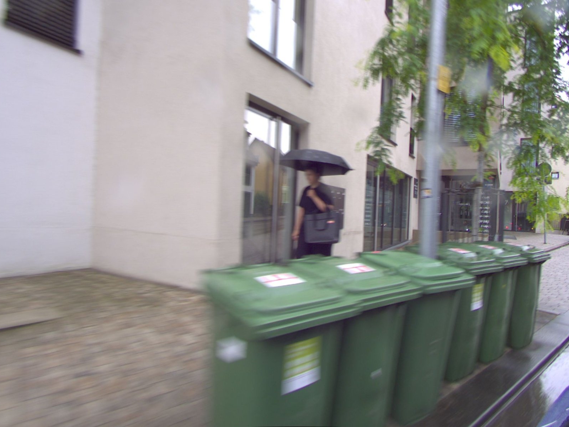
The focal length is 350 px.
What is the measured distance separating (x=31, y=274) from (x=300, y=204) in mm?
4178

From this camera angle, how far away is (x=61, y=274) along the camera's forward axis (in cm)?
564

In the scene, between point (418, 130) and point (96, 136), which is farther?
point (96, 136)

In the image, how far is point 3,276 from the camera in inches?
206

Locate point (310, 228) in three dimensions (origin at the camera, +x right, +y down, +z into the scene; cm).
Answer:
(34, 19, 453)

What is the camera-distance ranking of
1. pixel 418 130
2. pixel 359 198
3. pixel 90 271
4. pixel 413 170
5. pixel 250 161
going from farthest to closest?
pixel 413 170
pixel 359 198
pixel 250 161
pixel 90 271
pixel 418 130

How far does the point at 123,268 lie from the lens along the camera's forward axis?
5754 mm

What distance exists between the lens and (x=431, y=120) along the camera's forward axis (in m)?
2.90

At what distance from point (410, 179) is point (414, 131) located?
30.7 ft

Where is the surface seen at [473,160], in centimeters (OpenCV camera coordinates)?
(738, -200, 1344)

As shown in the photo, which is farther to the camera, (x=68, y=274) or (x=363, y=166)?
(x=363, y=166)

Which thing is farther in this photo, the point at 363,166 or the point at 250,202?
the point at 363,166

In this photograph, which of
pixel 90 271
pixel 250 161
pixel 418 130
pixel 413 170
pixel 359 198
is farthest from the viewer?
pixel 413 170

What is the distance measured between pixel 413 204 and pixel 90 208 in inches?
462

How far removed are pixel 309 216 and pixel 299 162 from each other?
0.79 meters

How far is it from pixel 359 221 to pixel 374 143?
426 cm

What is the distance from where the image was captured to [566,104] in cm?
465

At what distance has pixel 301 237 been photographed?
15.6ft

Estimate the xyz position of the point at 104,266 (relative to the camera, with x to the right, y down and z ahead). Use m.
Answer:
(-3.00, 0.86, 6.06)

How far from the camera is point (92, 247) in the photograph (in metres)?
6.25

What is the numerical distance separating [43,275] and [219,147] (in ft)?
10.8

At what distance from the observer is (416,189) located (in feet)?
48.2

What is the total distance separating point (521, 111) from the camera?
15.9ft
